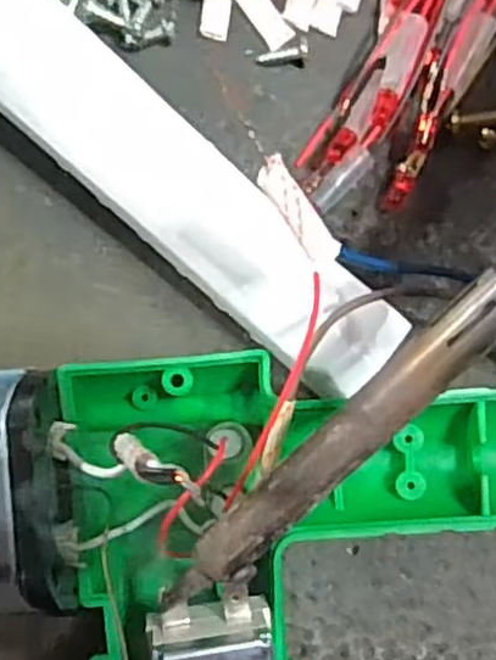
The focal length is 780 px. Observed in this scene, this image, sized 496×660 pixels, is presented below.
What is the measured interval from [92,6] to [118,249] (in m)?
0.06

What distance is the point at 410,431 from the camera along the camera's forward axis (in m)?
0.19

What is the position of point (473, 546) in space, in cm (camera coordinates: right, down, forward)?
(6.3, 6.1, 21.0)

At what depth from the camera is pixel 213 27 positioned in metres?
0.22

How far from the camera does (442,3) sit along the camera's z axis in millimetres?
215

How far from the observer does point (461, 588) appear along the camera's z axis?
209 millimetres

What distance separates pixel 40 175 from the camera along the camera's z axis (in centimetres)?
22.1

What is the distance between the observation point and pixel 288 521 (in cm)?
16.0

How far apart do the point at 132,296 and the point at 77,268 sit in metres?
0.02

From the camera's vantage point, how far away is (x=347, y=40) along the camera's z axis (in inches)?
8.89

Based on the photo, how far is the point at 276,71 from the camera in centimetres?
22.5

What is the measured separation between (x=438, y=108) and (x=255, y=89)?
0.05 metres

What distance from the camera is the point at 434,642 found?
0.21 metres

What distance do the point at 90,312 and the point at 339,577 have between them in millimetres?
100

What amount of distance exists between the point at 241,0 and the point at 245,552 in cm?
14.5

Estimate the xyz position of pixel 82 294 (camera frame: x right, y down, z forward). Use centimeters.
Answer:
(-4.4, -0.8, 21.8)

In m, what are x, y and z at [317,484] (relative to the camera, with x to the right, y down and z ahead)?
(0.014, 0.032, 0.157)
